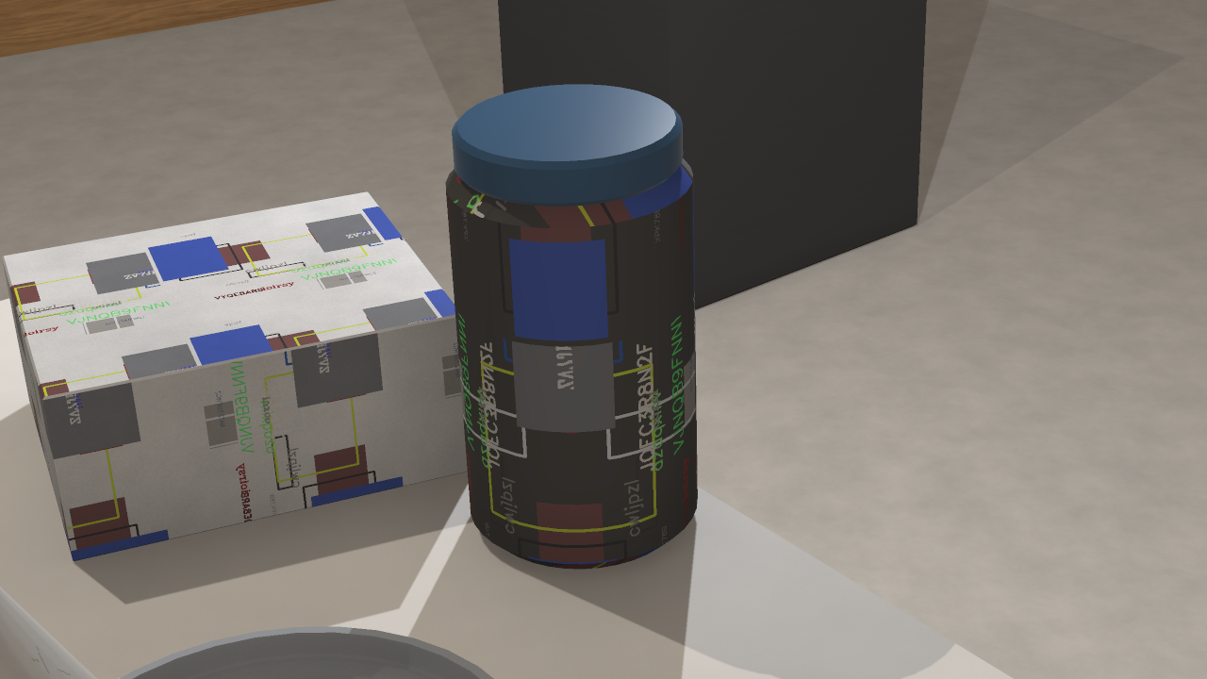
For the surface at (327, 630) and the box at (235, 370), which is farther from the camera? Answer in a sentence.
The box at (235, 370) lies farther out.
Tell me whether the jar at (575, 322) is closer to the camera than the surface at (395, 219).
Yes
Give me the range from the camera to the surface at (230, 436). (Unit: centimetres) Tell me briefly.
67.1 cm.
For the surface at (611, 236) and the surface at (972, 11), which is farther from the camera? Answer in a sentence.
The surface at (972, 11) is the more distant one.
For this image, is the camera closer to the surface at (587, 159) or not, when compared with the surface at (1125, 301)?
Yes
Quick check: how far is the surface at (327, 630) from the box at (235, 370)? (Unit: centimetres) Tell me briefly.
Just about 12.9 cm.
